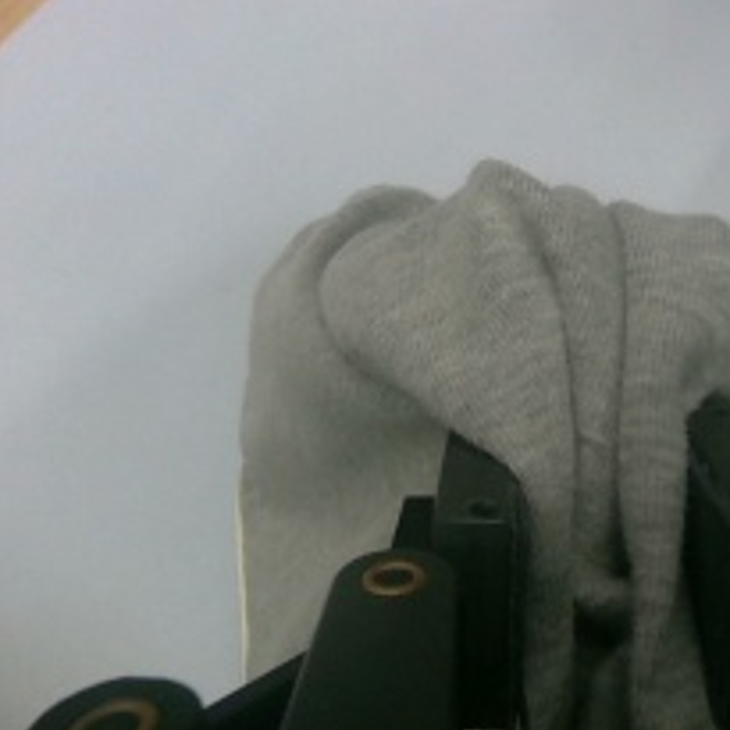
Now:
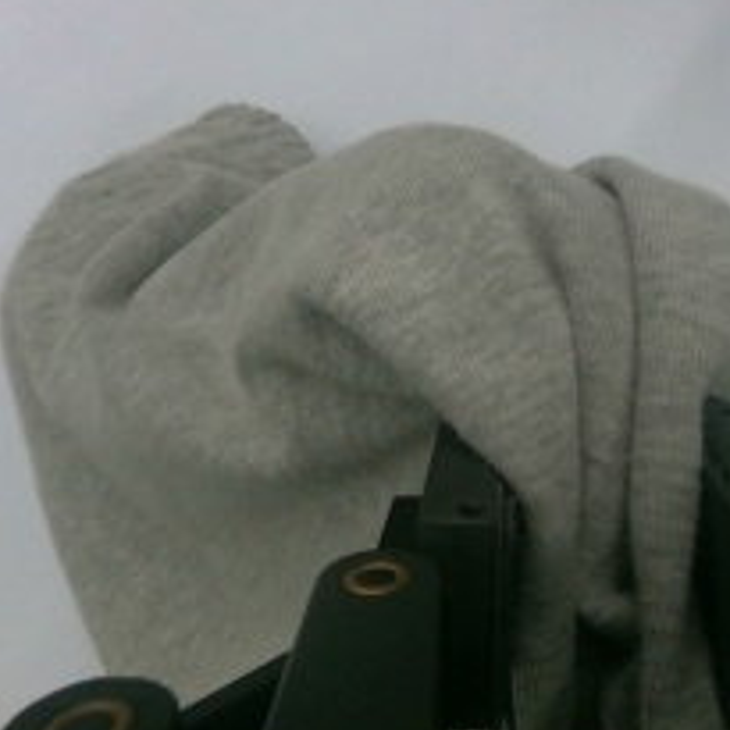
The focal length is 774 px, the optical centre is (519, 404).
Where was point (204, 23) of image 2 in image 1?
[351, 101]
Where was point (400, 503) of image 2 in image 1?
on the gripper
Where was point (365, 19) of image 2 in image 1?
[475, 99]
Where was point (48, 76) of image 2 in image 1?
[232, 142]
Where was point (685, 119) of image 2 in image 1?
out of view
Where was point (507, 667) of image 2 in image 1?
on the gripper
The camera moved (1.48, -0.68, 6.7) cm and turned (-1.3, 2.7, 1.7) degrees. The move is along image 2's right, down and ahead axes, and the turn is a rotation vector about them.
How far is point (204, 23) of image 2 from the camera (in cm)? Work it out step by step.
In image 1: (351, 101)
Lens distortion: small
Corrected for the turn = (351, 101) rotated by (1.3, -2.7, -1.7) degrees = (301, 83)
Disparity in x = 301 - 204 = 97 px
Pixels from centre = 301 - 519 = -218 px
Depth = (focal length × move right - pixels from centre × move ahead) / disparity = (774 × 1.48 - (-218) × 6.7) / 97 = (1145.52 - (-1460.6)) / 97 = 2606.12 / 97 = 26.9 cm
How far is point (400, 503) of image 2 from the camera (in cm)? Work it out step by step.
In image 1: it moves with the camera, so can't triangulate
Depth by eye ≈ 9.3 cm
